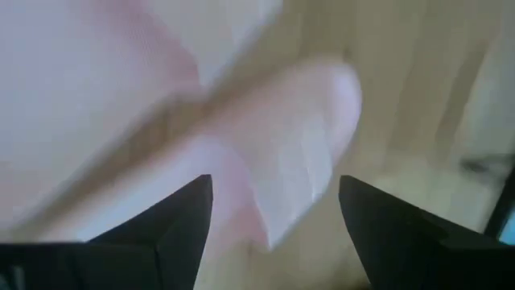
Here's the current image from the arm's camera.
The pink slide @ <265, 145>: nearer than 10 inches to the end effector's fingertips? True or false? Answer: True.
